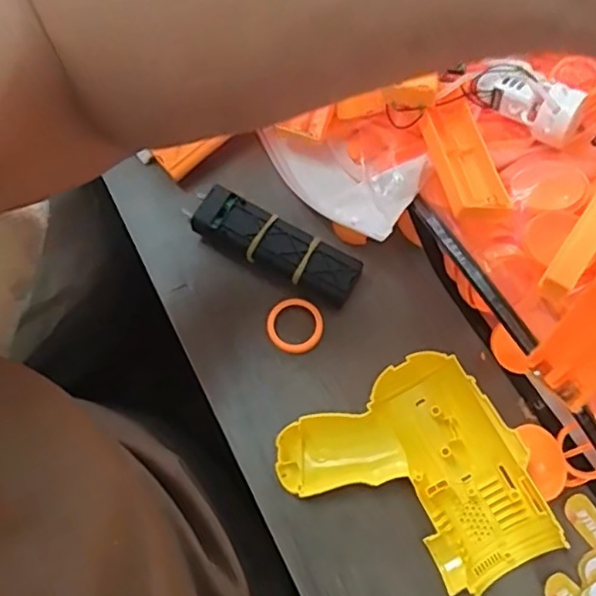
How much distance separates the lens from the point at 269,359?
0.392 meters

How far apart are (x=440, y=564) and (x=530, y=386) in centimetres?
12.0

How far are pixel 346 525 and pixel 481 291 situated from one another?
163 millimetres

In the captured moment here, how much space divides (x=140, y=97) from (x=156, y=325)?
17.11 inches

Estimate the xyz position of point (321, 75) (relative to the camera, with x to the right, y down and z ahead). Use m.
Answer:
(0.008, -0.071, 0.200)

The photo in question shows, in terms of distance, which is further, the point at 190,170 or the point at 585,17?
the point at 190,170

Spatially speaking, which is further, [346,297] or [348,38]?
[346,297]

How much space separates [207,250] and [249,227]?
0.039 metres

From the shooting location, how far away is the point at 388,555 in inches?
13.59

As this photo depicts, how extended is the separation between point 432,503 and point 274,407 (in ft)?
0.363

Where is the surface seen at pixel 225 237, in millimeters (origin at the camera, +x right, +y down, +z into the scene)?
(-45, -38, 394)

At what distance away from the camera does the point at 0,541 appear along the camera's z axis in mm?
198

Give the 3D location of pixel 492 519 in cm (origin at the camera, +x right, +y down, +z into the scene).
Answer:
(11.4, 12.9, 34.7)

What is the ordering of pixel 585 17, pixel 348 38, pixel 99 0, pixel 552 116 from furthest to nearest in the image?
pixel 552 116 → pixel 99 0 → pixel 348 38 → pixel 585 17

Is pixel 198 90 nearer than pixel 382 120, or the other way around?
pixel 198 90

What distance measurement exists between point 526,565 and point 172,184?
33.0 cm

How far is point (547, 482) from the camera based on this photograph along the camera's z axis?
0.344 metres

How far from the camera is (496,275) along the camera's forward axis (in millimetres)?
357

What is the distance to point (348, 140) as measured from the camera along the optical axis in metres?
0.434

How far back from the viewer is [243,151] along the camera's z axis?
1.438ft

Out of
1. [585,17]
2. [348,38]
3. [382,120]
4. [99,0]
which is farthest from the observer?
[382,120]

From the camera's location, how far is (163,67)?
0.691 feet

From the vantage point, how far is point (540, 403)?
0.371m
